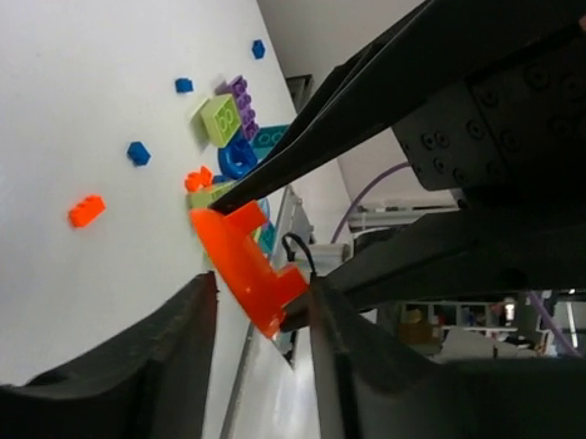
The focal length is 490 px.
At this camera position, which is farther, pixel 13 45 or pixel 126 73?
pixel 126 73

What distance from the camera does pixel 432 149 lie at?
181 millimetres

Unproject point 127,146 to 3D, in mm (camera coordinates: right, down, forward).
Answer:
(-119, -53, 351)

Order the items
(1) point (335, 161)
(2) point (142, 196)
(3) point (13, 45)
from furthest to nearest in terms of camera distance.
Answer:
(1) point (335, 161)
(2) point (142, 196)
(3) point (13, 45)

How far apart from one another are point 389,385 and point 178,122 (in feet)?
1.26

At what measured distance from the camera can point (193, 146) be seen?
438mm

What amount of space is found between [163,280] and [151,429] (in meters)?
0.31

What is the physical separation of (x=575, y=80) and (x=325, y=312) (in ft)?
0.27

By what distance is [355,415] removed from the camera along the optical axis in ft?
0.21

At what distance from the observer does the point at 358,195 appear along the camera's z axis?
93.9 centimetres

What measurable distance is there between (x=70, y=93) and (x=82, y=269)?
0.357 feet

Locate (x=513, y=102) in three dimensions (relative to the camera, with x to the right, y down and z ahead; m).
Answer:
(0.062, -0.033, 0.139)

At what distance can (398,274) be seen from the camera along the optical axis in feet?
0.50

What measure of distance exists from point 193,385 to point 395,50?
10.0 cm

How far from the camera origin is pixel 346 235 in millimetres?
921

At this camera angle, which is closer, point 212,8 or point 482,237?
point 482,237

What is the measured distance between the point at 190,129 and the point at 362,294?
0.32m

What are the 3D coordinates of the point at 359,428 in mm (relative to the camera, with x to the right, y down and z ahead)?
(8, 26, 62)

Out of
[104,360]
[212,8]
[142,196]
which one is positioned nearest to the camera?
[104,360]

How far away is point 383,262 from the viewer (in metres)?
0.16

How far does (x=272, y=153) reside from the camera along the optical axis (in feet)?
0.58

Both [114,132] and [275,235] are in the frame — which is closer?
[114,132]

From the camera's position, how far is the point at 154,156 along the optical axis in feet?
1.25
